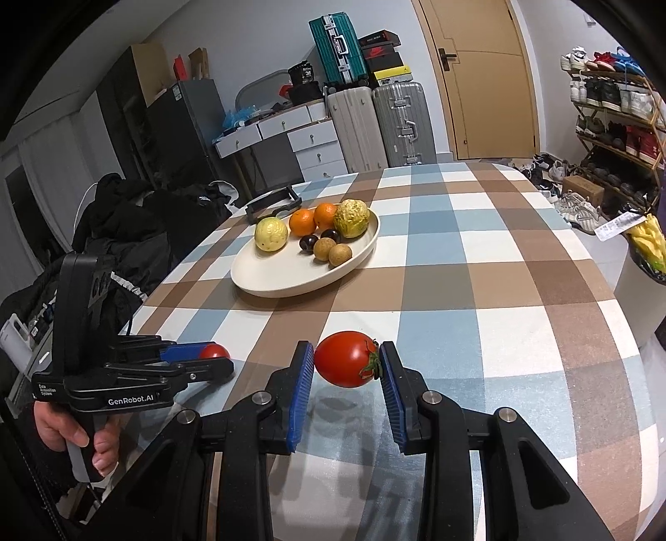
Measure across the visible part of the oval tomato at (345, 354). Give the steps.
Actual size ~ 2.8 cm
Opposite edges: (343, 331), (349, 387)
Size in pixels = sqrt((349 - 343)**2 + (387 - 331)**2) = 56 px
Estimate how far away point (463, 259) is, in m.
0.243
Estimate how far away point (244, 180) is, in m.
1.976
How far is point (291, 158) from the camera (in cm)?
209.1
